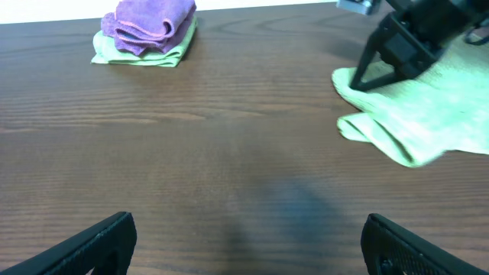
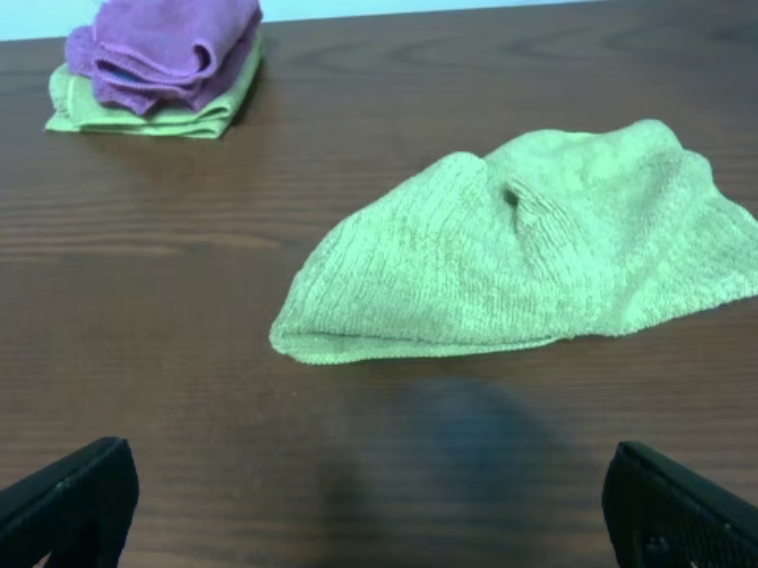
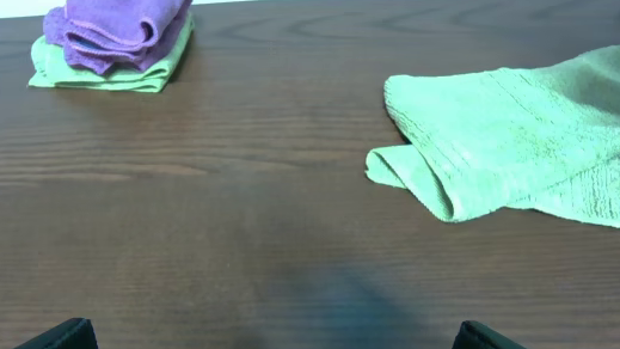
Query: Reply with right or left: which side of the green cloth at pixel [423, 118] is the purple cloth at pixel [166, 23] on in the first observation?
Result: left
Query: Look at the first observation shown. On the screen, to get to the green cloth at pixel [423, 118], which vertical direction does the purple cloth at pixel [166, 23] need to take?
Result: down
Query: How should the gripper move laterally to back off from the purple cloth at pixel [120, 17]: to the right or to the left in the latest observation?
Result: right
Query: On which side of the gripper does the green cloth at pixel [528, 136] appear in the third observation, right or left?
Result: right
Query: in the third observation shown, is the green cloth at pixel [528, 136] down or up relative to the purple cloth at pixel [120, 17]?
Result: down
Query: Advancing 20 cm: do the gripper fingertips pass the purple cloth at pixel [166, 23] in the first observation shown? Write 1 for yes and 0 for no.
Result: 0
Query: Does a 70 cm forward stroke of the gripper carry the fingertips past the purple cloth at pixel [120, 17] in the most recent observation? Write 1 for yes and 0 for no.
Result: 1
